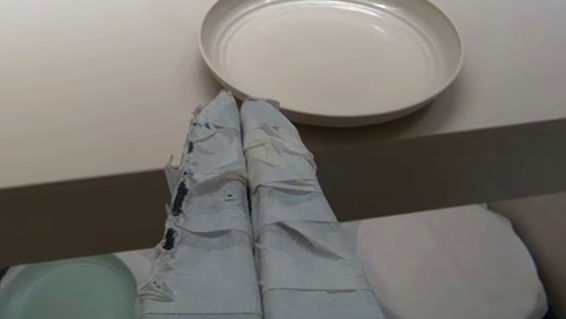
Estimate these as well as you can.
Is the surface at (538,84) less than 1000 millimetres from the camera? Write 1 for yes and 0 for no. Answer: 1
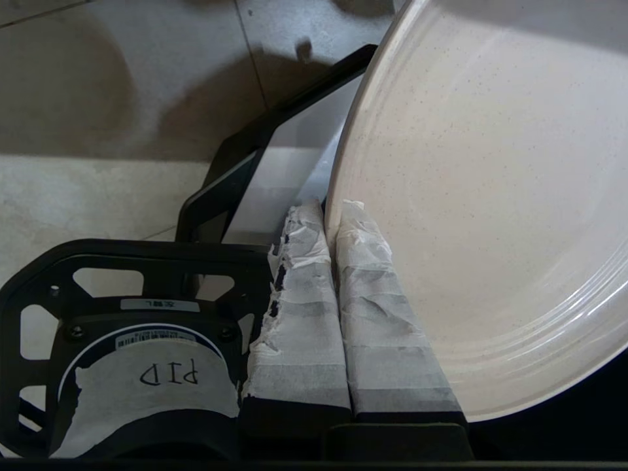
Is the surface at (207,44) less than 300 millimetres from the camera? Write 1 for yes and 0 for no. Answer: 0
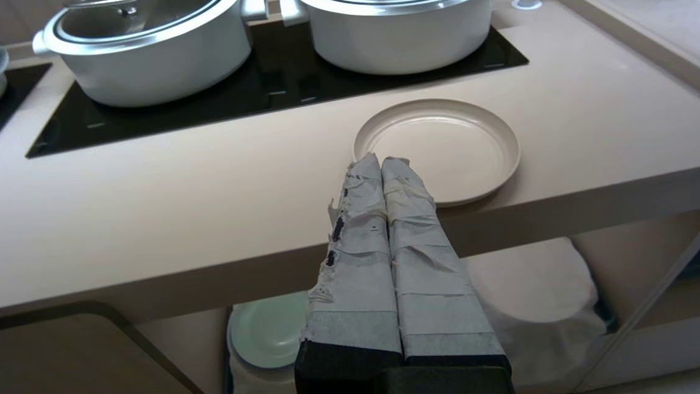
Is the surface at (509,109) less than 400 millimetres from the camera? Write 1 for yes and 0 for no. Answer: 0
